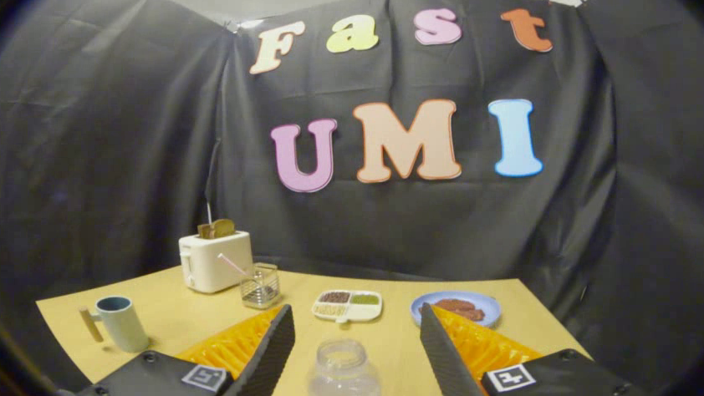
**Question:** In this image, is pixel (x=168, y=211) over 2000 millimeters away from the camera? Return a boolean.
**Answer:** false

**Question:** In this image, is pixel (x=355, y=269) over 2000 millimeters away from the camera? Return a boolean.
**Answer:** false

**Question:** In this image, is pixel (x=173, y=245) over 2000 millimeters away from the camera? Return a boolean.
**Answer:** false

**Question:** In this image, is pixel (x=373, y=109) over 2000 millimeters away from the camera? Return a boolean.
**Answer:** false

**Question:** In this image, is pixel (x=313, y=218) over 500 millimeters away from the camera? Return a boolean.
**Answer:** true

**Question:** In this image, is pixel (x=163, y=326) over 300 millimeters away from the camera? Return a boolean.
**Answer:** true

